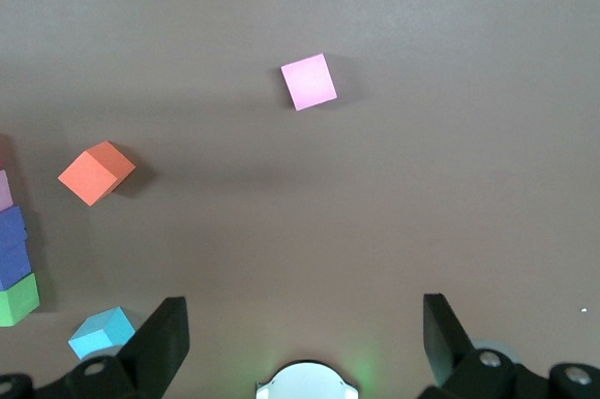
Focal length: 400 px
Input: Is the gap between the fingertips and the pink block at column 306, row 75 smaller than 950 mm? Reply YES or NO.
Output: YES.
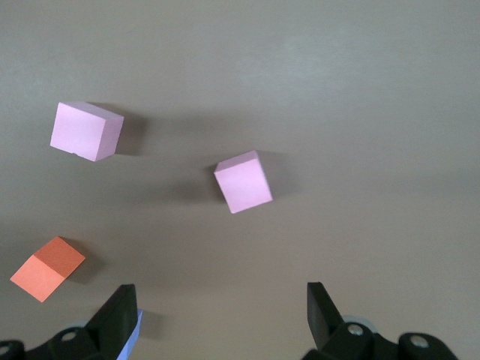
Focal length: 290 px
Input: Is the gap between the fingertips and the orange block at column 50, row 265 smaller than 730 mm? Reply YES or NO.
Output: YES.
